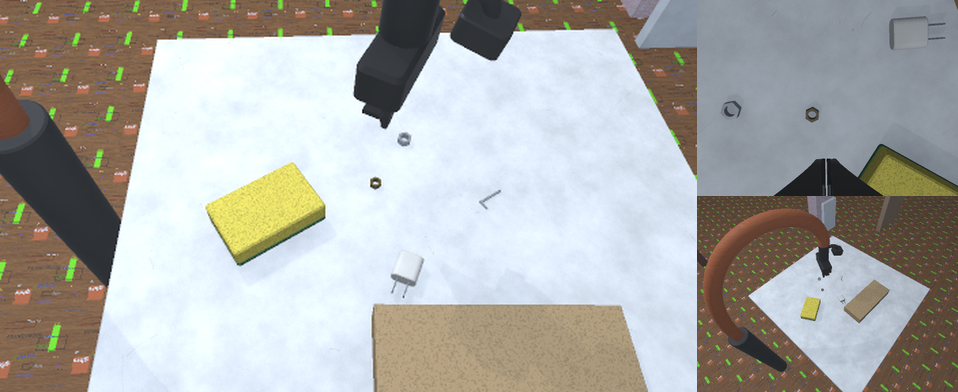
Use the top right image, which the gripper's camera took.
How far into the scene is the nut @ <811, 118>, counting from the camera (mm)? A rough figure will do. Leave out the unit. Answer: 256
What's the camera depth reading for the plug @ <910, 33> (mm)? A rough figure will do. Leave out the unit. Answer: 230
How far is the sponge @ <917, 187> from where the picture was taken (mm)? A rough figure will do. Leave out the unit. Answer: 247
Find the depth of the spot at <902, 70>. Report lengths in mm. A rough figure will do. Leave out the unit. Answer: 254
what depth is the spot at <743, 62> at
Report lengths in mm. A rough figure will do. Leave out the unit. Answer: 247
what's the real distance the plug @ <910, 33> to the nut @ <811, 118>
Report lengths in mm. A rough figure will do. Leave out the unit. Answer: 122
